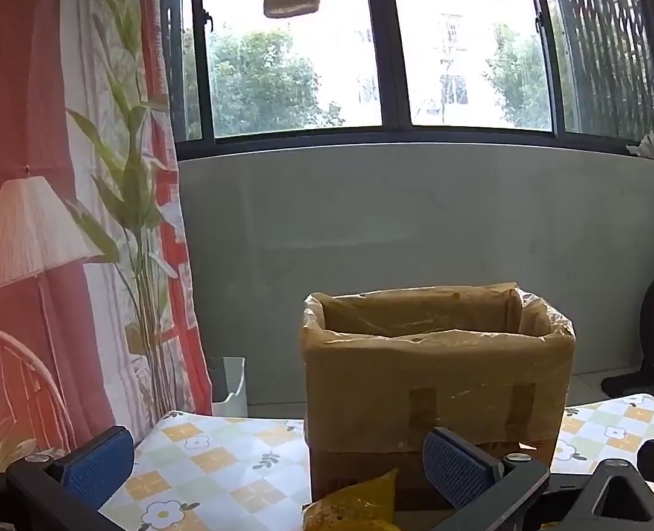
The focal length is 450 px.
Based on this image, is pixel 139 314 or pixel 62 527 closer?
pixel 62 527

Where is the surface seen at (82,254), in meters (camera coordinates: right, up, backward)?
(-0.337, 0.024, -0.566)

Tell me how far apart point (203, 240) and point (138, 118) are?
88.5 cm

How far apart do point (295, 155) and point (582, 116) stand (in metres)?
1.342

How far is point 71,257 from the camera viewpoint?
0.538 meters

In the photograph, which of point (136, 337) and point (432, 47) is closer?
point (136, 337)

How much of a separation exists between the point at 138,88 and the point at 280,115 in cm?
99.7

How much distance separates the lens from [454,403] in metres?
0.437

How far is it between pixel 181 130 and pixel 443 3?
3.972 feet

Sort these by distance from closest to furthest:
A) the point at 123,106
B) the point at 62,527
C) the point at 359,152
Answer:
the point at 62,527
the point at 123,106
the point at 359,152

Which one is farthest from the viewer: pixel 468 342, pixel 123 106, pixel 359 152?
pixel 359 152

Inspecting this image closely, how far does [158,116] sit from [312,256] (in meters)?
0.898

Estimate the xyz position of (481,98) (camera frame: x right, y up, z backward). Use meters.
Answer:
(0.648, 0.702, -1.715)

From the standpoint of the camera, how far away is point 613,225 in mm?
1672

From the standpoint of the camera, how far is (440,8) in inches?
64.12

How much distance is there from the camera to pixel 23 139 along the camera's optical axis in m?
0.436

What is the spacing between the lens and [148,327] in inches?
29.72

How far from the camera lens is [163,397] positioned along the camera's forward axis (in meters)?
0.782

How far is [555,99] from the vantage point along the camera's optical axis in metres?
1.703

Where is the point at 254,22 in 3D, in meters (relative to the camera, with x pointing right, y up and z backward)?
(-0.257, 0.983, -1.606)

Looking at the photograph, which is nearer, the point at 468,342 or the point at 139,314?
the point at 468,342

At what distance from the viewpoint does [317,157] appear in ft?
5.172

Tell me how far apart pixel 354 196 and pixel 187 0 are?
1.080 m
